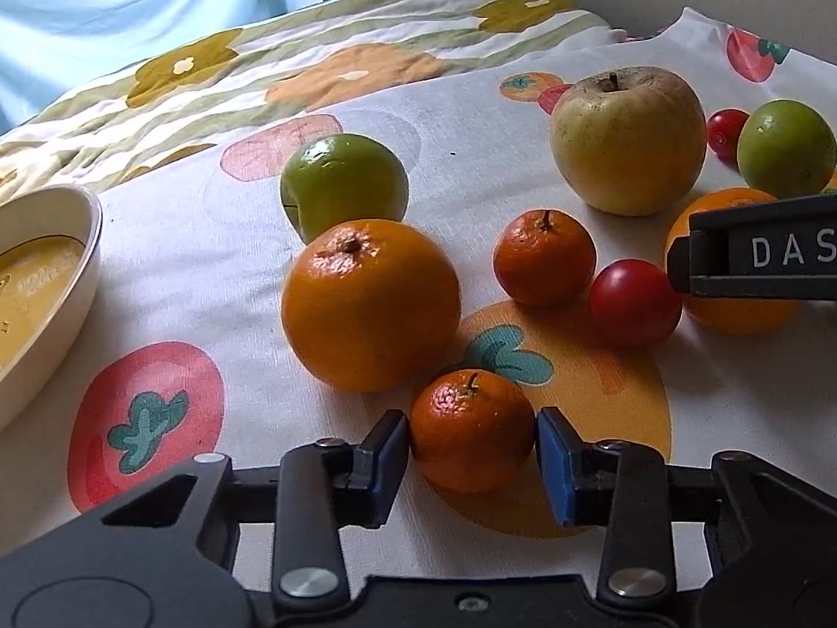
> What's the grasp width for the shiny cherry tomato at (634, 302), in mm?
34 mm
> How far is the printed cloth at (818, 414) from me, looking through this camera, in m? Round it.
0.17 m
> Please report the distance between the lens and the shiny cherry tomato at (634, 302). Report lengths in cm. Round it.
18 cm
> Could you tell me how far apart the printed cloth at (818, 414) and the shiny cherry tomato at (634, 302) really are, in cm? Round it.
8 cm
